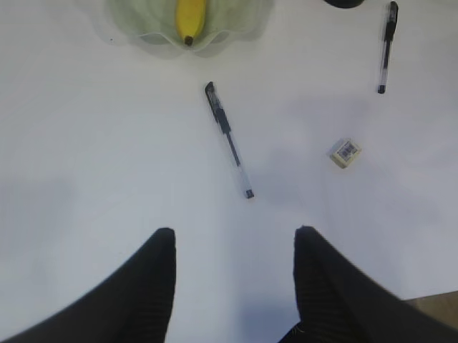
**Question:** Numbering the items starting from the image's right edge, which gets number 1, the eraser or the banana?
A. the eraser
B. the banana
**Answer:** A

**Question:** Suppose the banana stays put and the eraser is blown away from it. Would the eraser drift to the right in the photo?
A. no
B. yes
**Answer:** B

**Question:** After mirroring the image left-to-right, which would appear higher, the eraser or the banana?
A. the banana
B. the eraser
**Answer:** A

